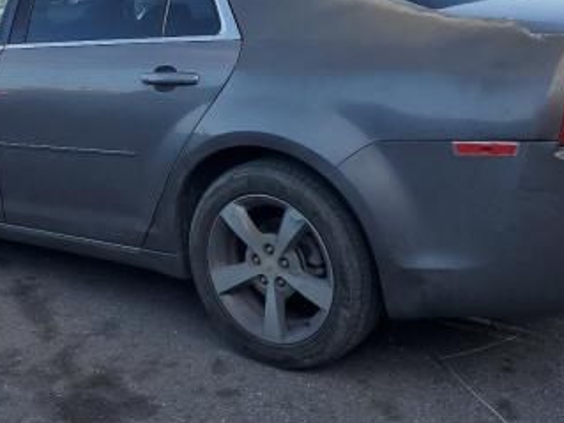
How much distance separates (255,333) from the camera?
326cm

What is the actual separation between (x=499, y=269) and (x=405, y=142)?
47cm

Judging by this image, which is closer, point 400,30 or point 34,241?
point 400,30

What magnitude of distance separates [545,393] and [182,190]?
54.6 inches

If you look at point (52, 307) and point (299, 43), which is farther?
point (52, 307)

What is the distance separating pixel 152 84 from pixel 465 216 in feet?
4.07

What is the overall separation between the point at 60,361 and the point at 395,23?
1.68m

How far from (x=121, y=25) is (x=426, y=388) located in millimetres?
1747

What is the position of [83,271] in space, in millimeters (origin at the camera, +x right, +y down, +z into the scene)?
(-923, 281, 4239)

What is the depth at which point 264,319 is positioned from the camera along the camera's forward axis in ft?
10.7

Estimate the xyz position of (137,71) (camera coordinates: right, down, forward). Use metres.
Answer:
(-0.54, -0.52, 3.36)

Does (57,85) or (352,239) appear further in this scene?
(57,85)

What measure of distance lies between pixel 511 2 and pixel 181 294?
5.96 feet

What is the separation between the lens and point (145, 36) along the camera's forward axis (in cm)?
341

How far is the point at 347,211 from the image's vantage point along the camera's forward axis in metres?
2.98

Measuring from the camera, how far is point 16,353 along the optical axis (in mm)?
3391

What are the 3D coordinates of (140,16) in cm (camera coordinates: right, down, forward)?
(-54, -75, 345)

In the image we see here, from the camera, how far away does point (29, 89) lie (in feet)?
12.0

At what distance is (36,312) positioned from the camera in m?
3.78

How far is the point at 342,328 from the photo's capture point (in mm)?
3055

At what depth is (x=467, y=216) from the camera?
9.11 feet
